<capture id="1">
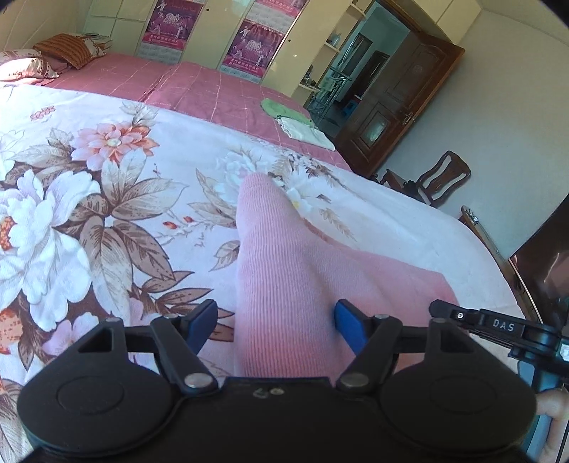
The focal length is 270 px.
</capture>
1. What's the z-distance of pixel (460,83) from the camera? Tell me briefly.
Looks like 1.91 metres.
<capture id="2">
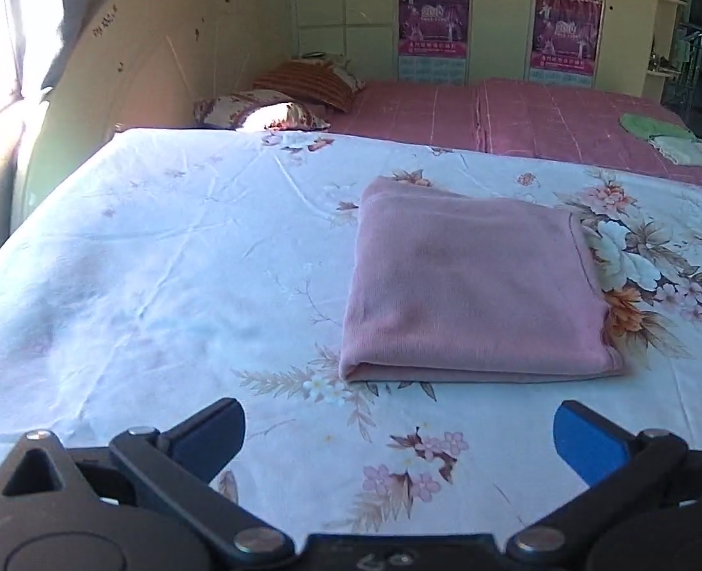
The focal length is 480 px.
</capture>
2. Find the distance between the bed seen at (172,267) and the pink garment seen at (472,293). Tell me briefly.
roughly 0.33 metres
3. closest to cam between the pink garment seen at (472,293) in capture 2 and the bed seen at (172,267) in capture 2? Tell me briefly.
Going with the pink garment.
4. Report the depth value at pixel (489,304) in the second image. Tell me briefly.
About 0.41 metres from the camera.
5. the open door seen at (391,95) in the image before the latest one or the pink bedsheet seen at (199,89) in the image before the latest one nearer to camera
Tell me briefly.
The pink bedsheet, I think.
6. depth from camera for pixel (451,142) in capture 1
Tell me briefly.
Somewhere near 2.06 metres.
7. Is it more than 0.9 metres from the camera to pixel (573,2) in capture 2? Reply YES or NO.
YES
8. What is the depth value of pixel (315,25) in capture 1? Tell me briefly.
Maybe 1.74 metres.
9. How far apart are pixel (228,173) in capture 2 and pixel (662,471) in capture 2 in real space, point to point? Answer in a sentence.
It comes to 0.68 metres.
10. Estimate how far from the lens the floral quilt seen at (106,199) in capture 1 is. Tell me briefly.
About 0.18 metres.
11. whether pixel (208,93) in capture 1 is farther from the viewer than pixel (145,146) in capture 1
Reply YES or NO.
YES
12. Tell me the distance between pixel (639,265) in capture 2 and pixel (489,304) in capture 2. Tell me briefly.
~0.23 metres
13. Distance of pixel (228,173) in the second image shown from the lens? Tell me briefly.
0.67 metres from the camera.
